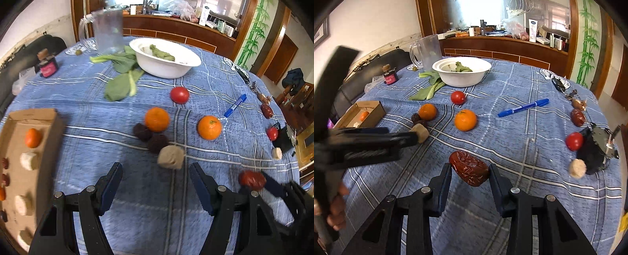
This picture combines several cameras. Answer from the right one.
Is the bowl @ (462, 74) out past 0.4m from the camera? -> Nope
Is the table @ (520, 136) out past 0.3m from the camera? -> Nope
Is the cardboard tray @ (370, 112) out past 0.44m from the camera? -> Nope
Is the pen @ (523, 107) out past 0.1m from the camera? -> Yep
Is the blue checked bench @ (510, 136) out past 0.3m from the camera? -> Nope
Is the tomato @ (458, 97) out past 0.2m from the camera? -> Yep
